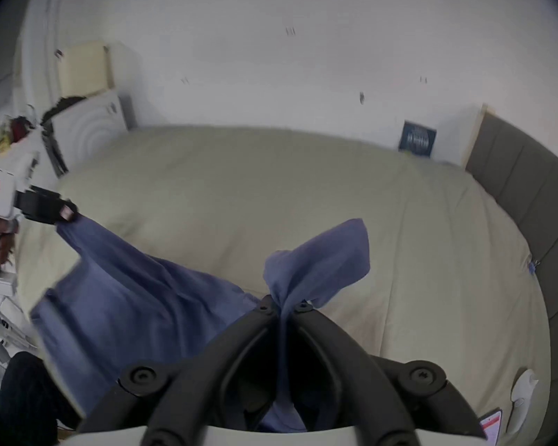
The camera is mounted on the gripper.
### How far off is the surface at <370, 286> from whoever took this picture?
about 0.286 m

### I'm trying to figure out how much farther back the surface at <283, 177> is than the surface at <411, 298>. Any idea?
about 0.258 m

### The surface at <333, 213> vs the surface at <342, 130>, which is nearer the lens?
the surface at <333, 213>

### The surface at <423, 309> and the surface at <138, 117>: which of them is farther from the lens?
the surface at <138, 117>

